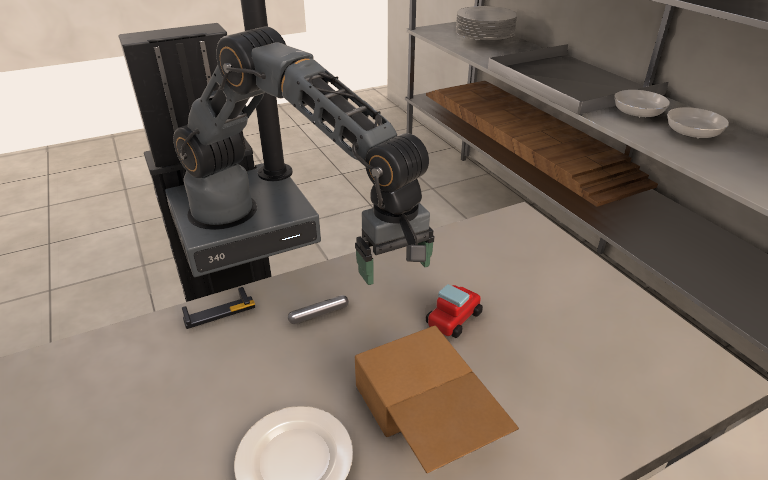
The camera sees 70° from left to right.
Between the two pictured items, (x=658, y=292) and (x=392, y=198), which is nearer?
(x=392, y=198)

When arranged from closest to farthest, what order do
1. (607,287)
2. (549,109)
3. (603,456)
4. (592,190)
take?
(603,456)
(607,287)
(592,190)
(549,109)

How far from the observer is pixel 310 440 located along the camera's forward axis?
0.87 meters

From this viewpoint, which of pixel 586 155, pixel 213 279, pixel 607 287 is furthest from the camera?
pixel 586 155

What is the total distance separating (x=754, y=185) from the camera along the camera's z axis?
5.043 feet

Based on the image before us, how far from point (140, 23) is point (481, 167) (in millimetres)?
3725

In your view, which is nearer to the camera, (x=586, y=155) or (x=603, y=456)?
(x=603, y=456)

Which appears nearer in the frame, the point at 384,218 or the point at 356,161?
the point at 384,218

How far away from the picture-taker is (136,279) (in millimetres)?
2532

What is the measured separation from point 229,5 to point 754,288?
518.5cm

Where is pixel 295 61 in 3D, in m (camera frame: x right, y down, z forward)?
(-0.137, -0.276, 0.849)

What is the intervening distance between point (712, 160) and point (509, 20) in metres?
1.22

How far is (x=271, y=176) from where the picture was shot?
4.611 ft

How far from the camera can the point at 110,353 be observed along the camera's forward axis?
1030 mm

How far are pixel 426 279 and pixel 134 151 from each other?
302.3cm

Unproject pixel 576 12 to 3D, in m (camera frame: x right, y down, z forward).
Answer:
(0.833, -0.984, 2.374)

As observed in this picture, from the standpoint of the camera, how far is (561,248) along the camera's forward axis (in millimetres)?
1297

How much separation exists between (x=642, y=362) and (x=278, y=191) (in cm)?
88.5

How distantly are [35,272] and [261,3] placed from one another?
6.776ft

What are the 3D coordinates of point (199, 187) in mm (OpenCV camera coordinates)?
(-398, -113, 1184)

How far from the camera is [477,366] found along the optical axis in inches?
39.51

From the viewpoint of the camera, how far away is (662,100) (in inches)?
75.53

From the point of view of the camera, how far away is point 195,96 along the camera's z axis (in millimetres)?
1295
